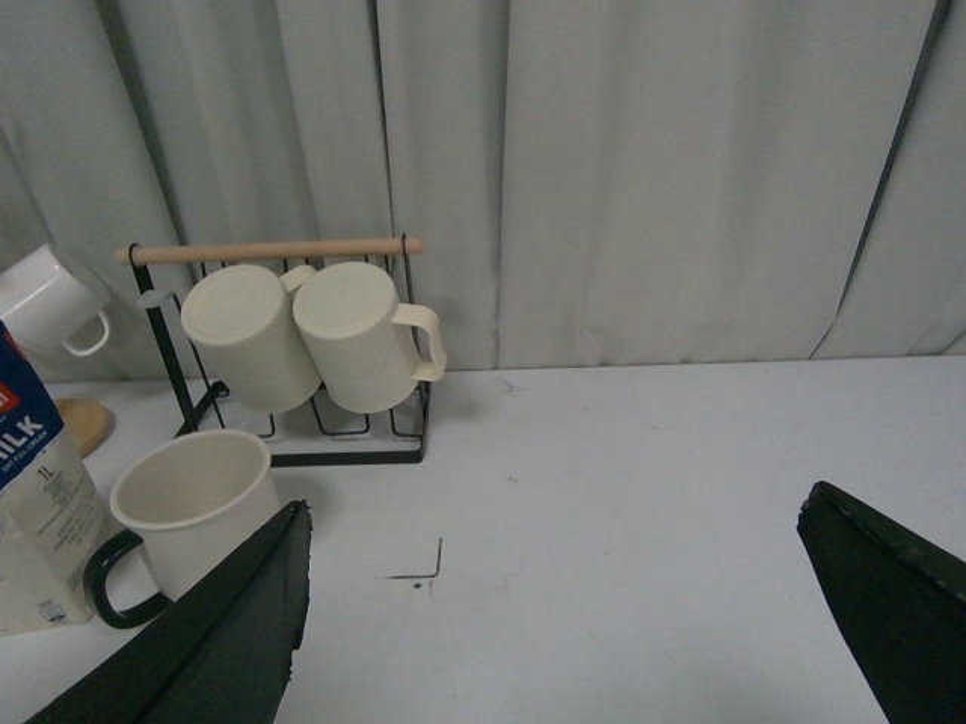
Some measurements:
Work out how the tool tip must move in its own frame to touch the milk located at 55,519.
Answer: Left: 10.7 in / down: 7.6 in / forward: 7.6 in.
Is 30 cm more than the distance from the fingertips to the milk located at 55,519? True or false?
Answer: False.
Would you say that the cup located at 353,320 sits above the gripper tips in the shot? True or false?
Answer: True.
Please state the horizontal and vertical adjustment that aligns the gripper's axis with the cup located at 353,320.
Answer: Left: 3.9 in / down: 4.4 in.
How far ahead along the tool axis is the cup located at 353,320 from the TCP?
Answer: 12.0 in.
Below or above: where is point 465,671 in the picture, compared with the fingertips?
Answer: Below.
